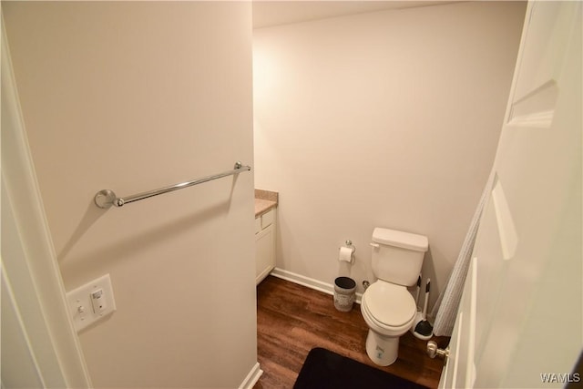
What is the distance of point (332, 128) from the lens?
210cm

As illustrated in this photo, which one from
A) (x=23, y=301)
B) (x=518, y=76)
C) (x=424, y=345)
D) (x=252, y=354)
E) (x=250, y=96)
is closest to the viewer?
(x=23, y=301)

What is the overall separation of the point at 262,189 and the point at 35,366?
7.09 ft

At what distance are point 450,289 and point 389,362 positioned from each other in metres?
0.67

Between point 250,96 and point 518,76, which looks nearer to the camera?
point 518,76

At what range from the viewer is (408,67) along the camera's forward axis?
1.77m

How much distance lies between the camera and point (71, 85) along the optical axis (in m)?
0.59

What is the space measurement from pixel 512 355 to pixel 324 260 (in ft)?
7.22

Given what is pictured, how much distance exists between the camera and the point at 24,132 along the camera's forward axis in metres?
0.38

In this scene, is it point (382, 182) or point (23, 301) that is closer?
point (23, 301)

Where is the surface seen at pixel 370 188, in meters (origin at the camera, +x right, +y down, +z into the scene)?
(0.65, -0.05, 2.08)

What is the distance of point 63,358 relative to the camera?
47cm

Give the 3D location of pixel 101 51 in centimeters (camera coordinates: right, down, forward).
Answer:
(-48, -36, 64)

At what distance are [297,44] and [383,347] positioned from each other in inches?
94.0

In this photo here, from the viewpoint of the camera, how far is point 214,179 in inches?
39.8

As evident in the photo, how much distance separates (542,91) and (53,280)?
0.85 m

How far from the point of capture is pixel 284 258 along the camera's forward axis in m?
2.63

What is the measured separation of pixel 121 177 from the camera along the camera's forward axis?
727 mm

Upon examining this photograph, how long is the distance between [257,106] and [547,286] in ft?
7.77

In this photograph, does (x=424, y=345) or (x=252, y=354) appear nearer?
(x=252, y=354)

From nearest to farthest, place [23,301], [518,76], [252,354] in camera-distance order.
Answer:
[23,301]
[518,76]
[252,354]

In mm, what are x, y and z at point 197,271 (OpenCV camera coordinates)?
(-393, 323, 1049)

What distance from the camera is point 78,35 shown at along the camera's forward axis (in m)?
0.59
